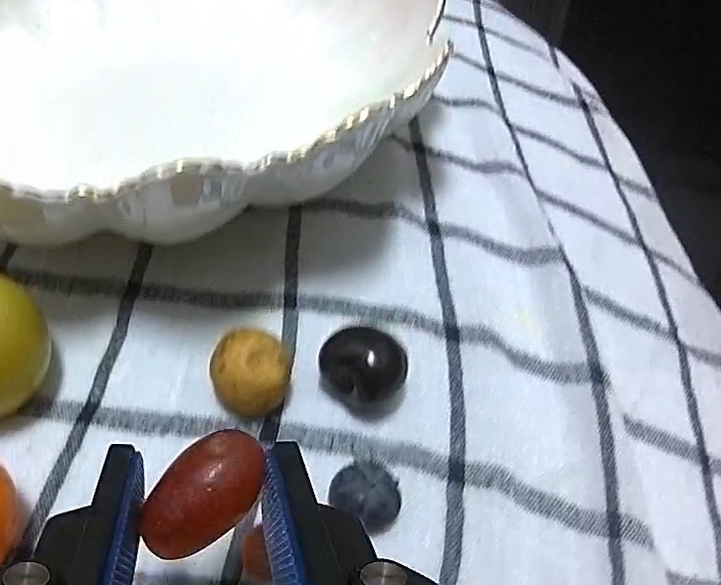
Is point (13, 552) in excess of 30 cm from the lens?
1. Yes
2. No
2
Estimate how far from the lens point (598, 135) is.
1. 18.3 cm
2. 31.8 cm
2
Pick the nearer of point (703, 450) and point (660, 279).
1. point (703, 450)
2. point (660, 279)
1
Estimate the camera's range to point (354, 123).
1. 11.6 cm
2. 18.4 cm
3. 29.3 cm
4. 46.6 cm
2
